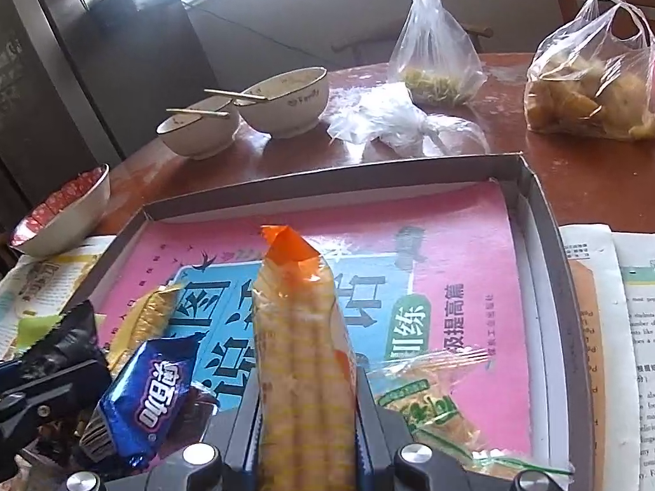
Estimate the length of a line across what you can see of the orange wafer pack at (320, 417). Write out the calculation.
True size ~ 2.3 cm
Edge pixels: (261, 422), (355, 415)
Size in pixels = sqrt((355 - 261)**2 + (422 - 415)**2) = 94 px
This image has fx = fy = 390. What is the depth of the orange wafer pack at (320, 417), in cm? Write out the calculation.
Distance = focal length * true size / size in pixels = 390 * 2.3 / 94 = 9.5 cm
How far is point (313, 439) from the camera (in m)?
0.09
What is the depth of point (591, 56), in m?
0.23
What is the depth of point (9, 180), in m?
0.97
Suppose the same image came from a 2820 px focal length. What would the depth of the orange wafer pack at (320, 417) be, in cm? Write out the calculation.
Distance = focal length * true size / size in pixels = 2820 * 2.3 / 94 = 69.0 cm
